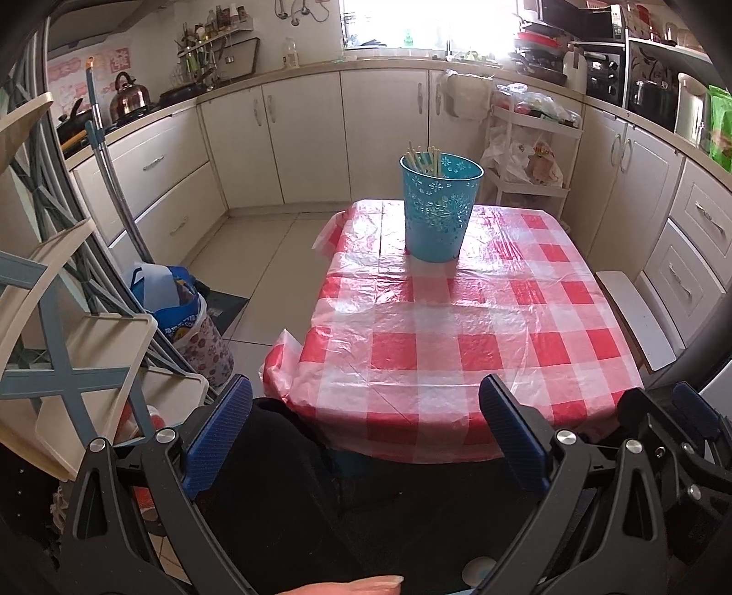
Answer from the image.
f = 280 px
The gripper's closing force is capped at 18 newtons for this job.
Operator: How far off is the spot at (309,207) from whoever took this picture?
Robot: About 1.429 m.
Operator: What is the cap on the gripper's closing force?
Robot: 18 newtons
Operator: What depth does the camera see the red-checked table at (457,347) at?
Robot: About 0.346 m.
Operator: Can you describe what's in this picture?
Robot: Two dark gripper arms with blue pads reach toward a table with a checked cloth and a blue container of sticks, in a kitchen lined with pale cabinets.
Operator: Guess how far the spot at (356,164) is from the lens.
Robot: About 1.235 m.
Operator: Estimate the extra distance from the camera to the blue bag at (169,298) compared with the teal perforated holder at (436,211).
Robot: About 0.219 m.
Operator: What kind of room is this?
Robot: A home kitchen
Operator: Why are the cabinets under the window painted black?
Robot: They aren't black; the cabinets under the window are white or cream.
